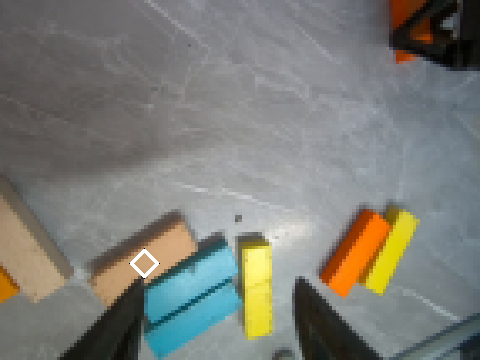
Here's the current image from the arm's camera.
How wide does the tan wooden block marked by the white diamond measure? about 3.2 centimeters
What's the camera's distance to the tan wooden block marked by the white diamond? about 17.3 centimeters
